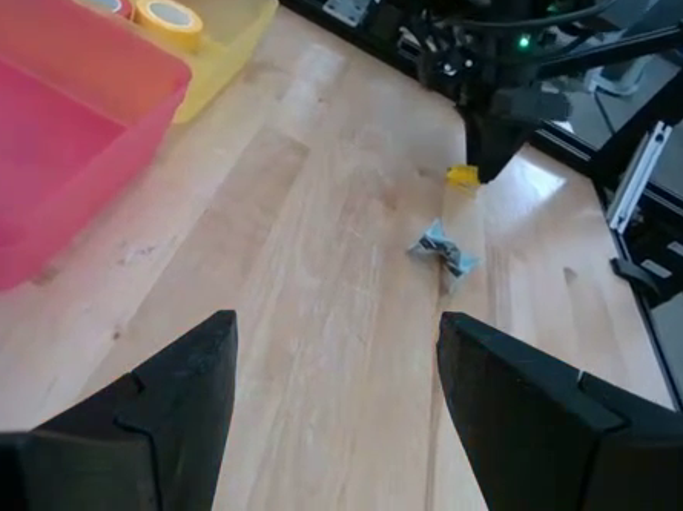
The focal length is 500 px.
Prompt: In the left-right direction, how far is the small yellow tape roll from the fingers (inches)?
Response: left: 5.0

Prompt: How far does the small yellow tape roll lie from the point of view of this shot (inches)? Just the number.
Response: 18.1

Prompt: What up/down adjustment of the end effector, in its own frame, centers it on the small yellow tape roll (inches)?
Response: up: 3.8

